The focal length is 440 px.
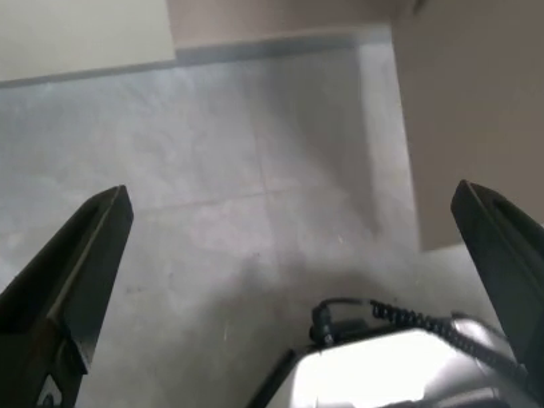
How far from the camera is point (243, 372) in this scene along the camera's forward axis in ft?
2.356

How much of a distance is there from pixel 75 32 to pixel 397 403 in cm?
62.7

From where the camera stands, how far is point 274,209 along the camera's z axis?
0.778m

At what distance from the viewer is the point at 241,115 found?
794 mm

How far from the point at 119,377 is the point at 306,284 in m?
0.347

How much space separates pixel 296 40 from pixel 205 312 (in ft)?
1.671

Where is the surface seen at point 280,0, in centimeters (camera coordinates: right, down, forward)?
(1.2, -32.9, 71.0)

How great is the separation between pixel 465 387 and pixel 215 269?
0.414 m

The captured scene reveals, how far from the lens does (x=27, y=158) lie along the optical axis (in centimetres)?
72.2

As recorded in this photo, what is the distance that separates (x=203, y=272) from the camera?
2.414ft

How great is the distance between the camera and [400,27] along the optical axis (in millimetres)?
742

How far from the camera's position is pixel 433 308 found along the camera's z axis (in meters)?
0.789

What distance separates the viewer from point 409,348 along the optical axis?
51.2 cm

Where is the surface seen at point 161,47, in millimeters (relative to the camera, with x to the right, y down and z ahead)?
(-168, -236, 655)

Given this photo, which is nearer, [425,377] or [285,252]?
[425,377]

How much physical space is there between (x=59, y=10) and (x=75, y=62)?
128mm

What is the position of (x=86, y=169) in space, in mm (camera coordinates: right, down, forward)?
(-321, -60, 737)

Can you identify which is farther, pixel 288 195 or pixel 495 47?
pixel 288 195

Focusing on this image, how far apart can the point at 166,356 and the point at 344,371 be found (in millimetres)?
331

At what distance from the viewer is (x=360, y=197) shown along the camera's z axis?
0.806 m

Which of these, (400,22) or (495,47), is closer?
(495,47)
